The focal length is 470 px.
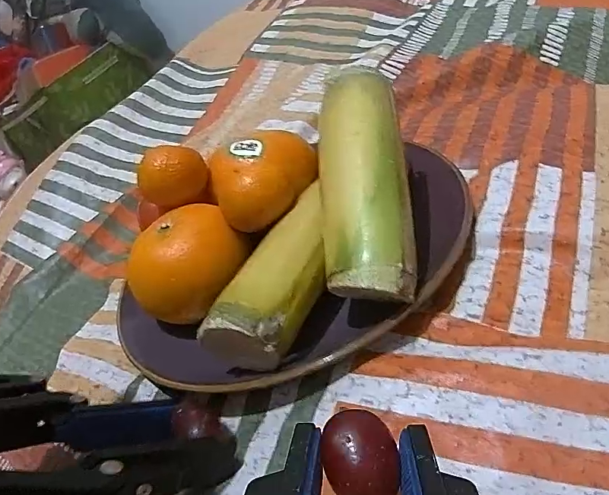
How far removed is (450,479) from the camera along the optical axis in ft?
0.281

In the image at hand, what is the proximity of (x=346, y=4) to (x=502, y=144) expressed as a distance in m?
0.344

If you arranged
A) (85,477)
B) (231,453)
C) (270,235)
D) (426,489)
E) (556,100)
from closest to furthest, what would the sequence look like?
(426,489) < (85,477) < (231,453) < (270,235) < (556,100)

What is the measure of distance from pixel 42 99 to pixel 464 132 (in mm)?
1468

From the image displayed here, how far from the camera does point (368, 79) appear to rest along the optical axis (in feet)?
0.665

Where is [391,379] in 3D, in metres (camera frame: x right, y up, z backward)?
(0.031, -0.047, -0.160)

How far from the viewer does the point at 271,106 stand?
0.422 meters

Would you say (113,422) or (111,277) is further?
(111,277)

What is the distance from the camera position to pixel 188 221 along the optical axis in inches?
8.58

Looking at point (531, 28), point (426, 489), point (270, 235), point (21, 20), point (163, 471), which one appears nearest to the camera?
point (426, 489)

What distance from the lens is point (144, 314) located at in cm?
24.2

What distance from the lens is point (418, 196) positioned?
23.5 centimetres

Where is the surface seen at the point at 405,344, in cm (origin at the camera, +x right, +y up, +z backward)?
(3.8, -3.6, -17.3)

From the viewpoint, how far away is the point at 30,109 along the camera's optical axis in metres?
1.353

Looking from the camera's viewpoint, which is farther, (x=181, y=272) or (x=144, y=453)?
(x=181, y=272)

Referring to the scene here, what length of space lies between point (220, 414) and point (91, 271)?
0.631 ft

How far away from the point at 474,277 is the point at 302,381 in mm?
83

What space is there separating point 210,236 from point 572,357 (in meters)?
0.159

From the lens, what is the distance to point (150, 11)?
1490mm

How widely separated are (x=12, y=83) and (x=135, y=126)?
1.344 metres

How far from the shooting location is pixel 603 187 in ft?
0.637

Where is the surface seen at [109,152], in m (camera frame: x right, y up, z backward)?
(-0.198, 0.102, -0.445)
